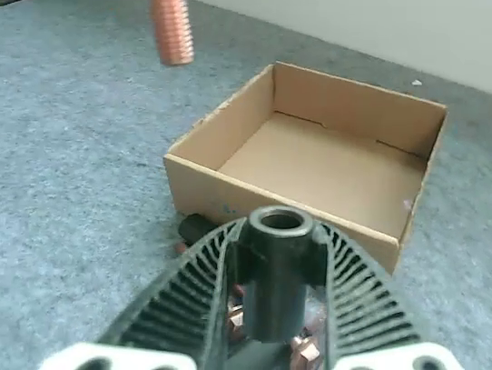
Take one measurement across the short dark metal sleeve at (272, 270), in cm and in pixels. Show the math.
True size ≈ 3.9 cm
Opposite edges: (265, 342), (279, 206)
Size in pixels = √((279 - 265)² + (342 - 206)²) = 137 px
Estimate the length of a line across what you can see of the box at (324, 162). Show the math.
True size ≈ 17.8 cm
Opposite edges: (194, 126), (421, 189)
Size in pixels = √((421 - 194)² + (189 - 126)²) = 236 px
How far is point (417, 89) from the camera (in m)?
0.436
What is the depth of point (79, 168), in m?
0.322
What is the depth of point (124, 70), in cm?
44.9
